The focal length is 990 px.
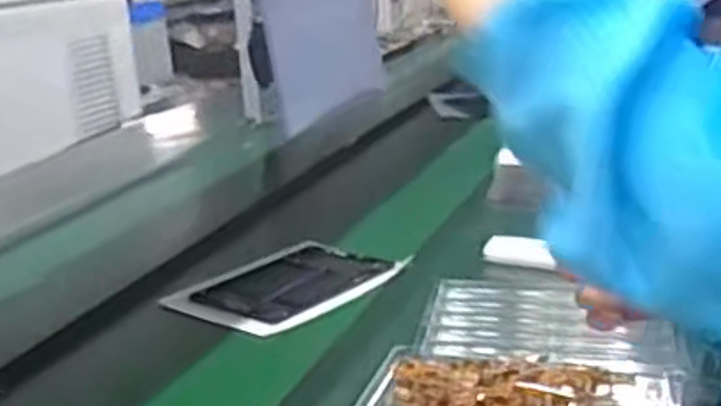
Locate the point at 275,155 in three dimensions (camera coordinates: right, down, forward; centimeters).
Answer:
(-18.6, -10.1, 214.5)

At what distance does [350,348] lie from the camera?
1.016 metres

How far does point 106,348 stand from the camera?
106.1cm

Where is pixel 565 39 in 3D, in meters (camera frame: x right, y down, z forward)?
(0.091, -0.073, 0.458)

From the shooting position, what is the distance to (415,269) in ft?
4.149

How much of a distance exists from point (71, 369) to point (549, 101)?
71.3cm

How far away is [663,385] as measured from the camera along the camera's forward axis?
90.0 cm

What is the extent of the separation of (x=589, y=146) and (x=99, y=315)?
844mm

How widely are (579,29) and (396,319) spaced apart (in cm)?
67.6

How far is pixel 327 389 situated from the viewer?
930 mm

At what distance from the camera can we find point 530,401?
33.80 inches

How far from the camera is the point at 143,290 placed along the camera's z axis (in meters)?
1.248

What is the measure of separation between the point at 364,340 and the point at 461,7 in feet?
1.847

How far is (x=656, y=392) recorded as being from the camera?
0.886m

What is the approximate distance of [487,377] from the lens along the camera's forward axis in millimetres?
917

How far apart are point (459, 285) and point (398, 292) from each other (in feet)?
0.243

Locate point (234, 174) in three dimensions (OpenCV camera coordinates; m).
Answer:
(-0.255, -0.055, 1.991)

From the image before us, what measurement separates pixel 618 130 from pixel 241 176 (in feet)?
5.322
